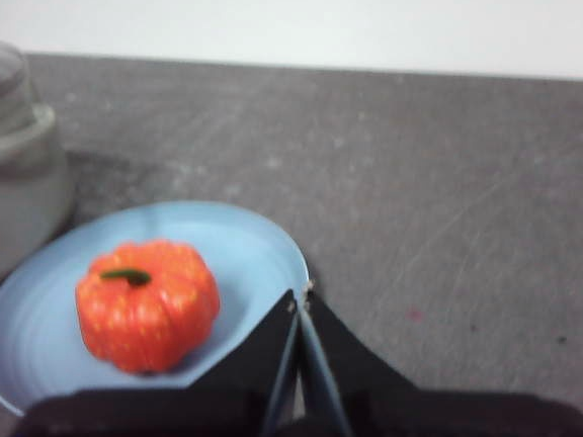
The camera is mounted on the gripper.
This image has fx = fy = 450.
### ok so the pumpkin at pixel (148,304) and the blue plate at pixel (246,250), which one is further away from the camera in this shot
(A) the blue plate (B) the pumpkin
A

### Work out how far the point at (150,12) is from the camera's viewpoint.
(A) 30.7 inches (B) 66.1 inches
A

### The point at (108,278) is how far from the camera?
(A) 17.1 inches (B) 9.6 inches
B

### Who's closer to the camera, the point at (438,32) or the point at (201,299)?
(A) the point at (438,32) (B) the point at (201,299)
B

